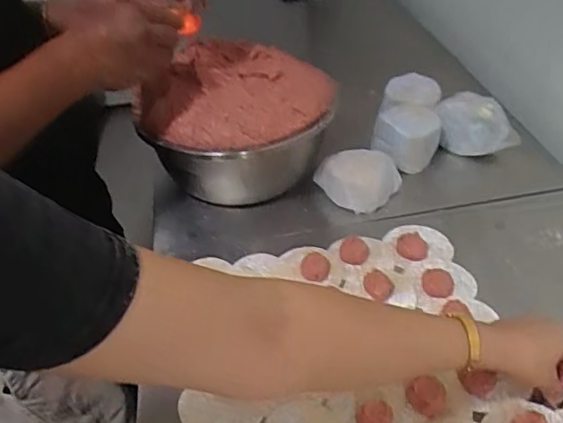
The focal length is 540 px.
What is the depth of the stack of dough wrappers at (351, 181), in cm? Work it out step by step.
Edges: (312, 179), (402, 179)
Actual size ≈ 12.5 cm
Size in pixels = 402 − 312 = 90 px
Depth = focal length × actual size / size in pixels = 540 × 12.5 / 90 = 75.0 cm
